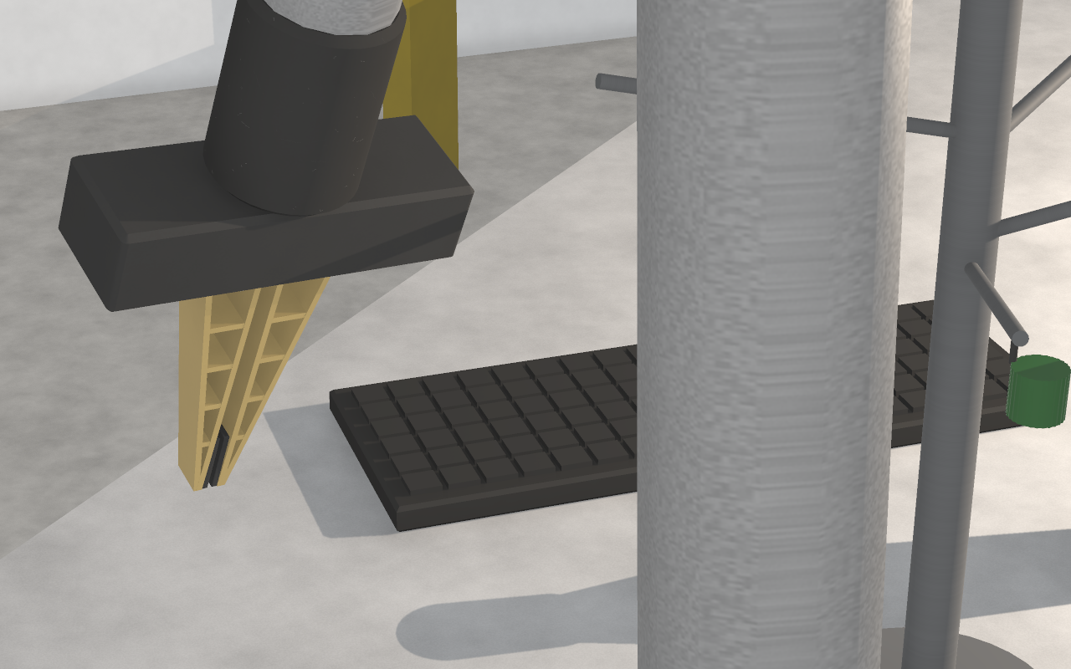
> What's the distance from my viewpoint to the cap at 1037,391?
736 millimeters.
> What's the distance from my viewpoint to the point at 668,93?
399 millimeters.
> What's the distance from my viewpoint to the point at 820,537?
425 millimeters.
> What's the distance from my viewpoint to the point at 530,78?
3548 millimeters.
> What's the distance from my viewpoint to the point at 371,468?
1101 millimeters.
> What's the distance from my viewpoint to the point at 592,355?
1206 millimeters.
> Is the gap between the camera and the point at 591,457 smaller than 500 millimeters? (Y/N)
N.
